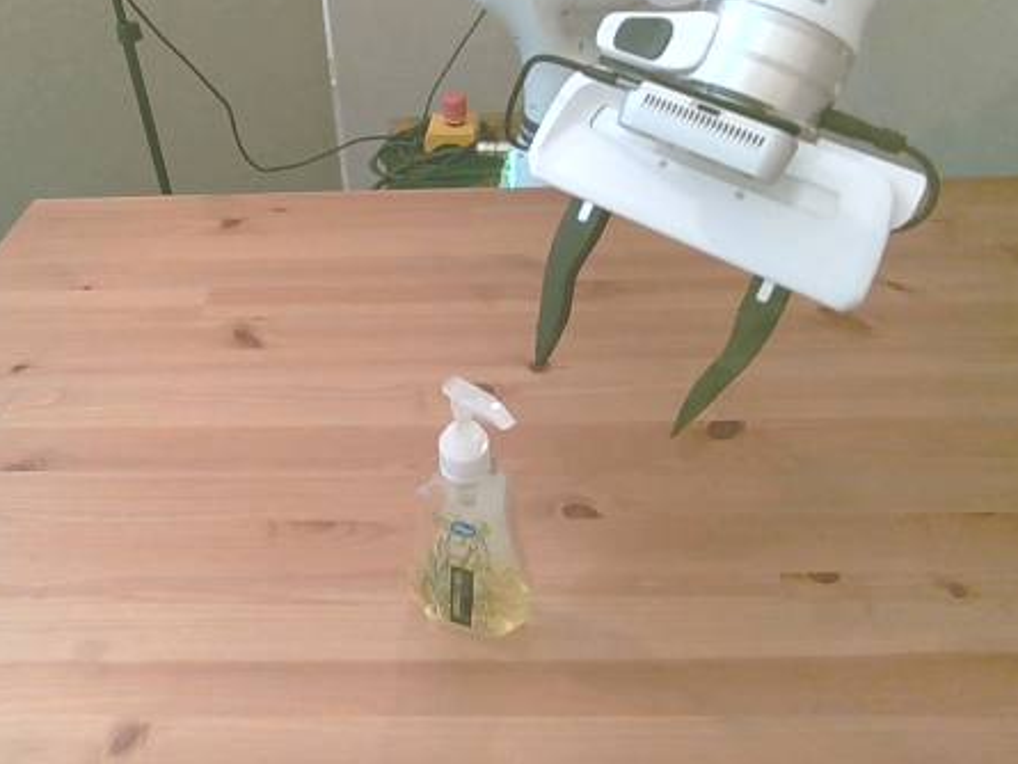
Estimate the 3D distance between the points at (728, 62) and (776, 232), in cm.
9.0
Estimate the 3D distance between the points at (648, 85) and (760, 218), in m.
0.092
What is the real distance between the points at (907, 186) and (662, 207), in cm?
11.9
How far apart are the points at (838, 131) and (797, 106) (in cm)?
3.2
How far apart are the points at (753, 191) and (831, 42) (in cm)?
8.2
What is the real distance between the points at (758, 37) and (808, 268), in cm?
11.9
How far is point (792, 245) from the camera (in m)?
0.457
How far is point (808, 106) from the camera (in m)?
0.454
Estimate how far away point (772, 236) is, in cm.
46.2
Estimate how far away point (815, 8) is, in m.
0.444
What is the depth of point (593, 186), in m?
0.506
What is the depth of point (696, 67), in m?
0.465
